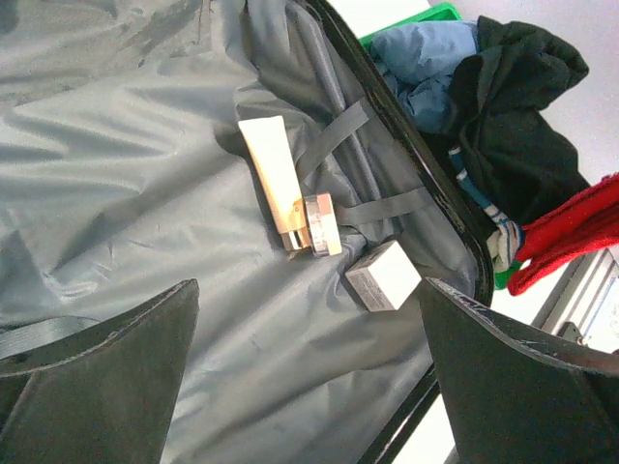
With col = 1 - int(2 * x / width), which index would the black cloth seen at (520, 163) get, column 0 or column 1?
column 0

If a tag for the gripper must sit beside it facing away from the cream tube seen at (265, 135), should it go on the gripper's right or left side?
right

